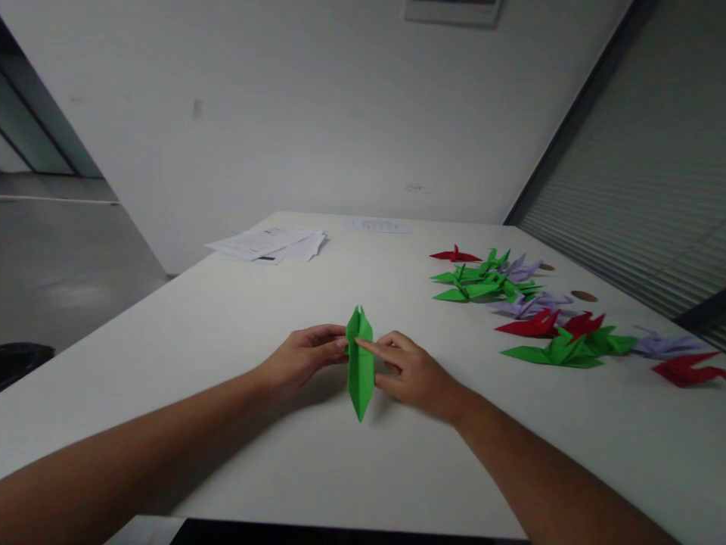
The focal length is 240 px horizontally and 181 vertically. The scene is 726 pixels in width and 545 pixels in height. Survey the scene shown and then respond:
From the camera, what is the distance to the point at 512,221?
1.166m

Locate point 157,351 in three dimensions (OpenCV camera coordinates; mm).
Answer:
(-414, 211, 478)

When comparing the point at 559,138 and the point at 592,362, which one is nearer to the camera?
the point at 592,362

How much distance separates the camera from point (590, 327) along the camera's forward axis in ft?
1.494

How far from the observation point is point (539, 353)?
1.433 ft

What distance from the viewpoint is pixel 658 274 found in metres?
0.636

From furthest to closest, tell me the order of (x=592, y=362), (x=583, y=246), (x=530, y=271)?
1. (x=583, y=246)
2. (x=530, y=271)
3. (x=592, y=362)

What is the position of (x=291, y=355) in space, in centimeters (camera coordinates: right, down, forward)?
(-8.9, 13.6, 29.5)

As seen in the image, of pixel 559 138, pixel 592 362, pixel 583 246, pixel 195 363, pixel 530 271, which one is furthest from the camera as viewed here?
pixel 559 138

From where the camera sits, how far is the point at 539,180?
40.32 inches

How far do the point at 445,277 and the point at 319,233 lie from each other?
0.471 meters

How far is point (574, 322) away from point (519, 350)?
145 mm

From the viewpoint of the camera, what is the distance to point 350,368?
1.023ft

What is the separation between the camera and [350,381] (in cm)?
30.3

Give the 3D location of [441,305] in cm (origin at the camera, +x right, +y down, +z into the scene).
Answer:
(17.7, 10.0, 54.0)

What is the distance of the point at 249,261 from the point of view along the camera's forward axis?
664 mm

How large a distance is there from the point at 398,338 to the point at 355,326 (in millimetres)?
66

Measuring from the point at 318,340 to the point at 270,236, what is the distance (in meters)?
0.625

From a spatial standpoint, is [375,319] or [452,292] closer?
[375,319]

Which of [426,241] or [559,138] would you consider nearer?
[426,241]

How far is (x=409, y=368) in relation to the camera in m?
0.291

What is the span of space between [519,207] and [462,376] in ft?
3.655

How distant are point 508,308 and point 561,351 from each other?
14.2 centimetres
